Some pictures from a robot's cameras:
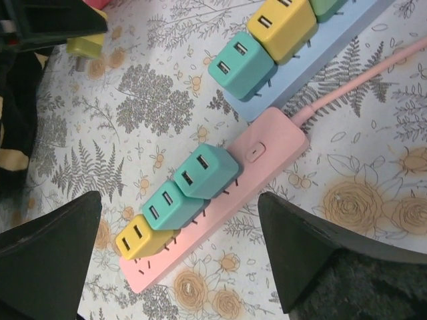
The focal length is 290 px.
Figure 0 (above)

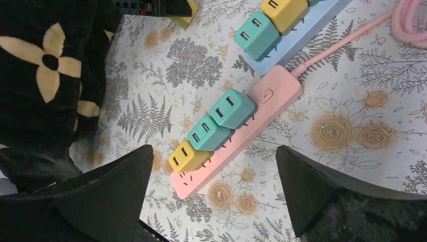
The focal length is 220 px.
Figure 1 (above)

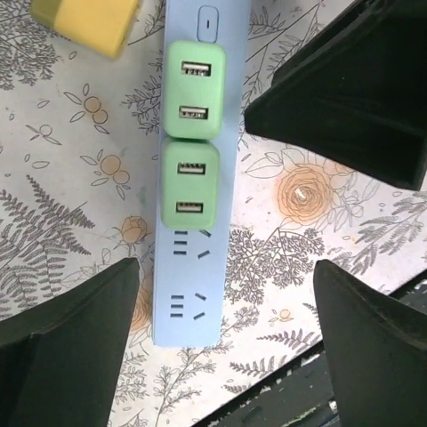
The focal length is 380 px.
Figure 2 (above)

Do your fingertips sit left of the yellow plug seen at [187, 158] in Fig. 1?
no
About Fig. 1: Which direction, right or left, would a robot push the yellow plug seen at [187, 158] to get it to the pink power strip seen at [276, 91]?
right
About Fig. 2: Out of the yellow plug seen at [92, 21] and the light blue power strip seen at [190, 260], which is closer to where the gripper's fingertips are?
light blue power strip
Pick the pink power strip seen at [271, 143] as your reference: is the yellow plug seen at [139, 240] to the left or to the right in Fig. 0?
left
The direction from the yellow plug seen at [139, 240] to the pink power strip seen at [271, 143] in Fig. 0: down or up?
up
